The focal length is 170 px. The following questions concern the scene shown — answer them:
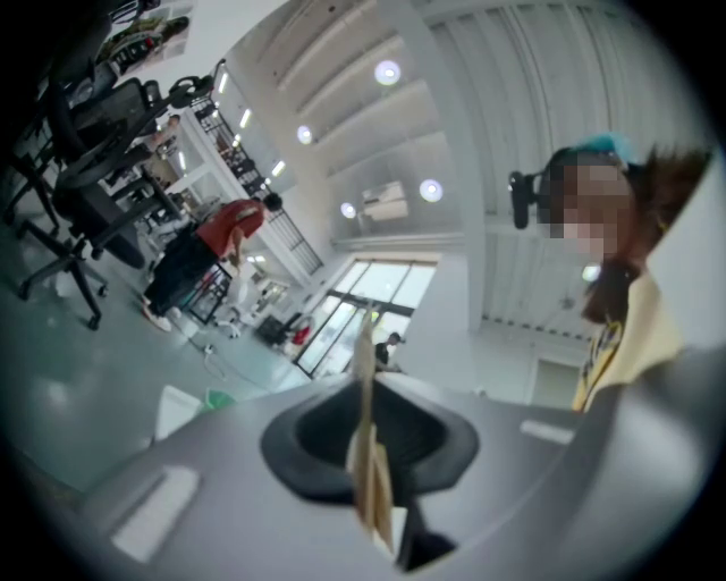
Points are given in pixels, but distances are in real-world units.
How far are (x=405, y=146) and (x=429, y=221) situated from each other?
7.449ft

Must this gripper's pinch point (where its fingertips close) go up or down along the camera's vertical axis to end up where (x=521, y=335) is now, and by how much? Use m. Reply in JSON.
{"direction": "down", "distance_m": 0.641}

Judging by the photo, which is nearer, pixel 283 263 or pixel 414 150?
pixel 414 150

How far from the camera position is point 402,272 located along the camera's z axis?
15.892ft

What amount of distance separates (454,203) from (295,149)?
555.0cm

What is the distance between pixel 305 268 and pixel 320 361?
3.48 meters

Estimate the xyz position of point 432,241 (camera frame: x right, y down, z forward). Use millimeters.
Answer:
(1848, -1350, 4360)

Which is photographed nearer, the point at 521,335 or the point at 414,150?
the point at 521,335

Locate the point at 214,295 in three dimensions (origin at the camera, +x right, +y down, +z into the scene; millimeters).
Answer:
(-2784, 90, 2589)

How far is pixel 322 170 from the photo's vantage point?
5.59 metres

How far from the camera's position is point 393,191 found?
419.7 centimetres

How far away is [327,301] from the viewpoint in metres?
5.43

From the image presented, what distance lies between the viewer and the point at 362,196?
18.375 feet

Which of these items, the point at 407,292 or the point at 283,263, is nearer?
the point at 407,292

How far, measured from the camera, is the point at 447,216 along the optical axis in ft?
14.59

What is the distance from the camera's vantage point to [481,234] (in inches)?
54.40

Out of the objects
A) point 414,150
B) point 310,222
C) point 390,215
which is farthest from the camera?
point 310,222

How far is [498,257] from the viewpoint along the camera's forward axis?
64.91 inches

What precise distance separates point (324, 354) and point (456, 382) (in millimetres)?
2976

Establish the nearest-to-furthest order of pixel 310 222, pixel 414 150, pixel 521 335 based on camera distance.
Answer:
pixel 521 335 → pixel 414 150 → pixel 310 222

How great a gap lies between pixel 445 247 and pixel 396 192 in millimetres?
1990

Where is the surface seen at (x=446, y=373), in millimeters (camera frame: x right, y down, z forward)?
(1241, 1265, 2305)

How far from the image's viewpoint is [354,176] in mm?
5146

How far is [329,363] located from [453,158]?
4.12 metres

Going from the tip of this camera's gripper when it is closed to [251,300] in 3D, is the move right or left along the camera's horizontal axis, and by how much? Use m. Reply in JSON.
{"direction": "left", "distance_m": 1.645}

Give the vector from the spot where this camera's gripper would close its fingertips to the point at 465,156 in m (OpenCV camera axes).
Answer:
(0.751, -1.068, 0.866)

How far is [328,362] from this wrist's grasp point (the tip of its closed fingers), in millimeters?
4114
